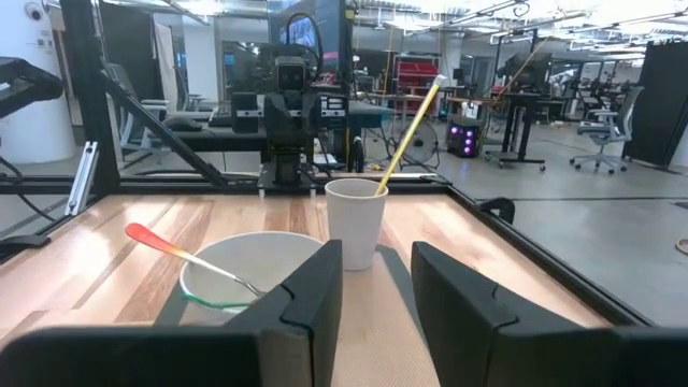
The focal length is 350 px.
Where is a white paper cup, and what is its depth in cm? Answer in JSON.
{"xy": [355, 204], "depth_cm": 42.9}
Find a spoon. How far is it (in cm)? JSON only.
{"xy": [137, 230], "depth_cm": 33.1}
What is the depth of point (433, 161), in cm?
496.7
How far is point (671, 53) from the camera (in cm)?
451.5
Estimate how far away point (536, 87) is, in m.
4.614
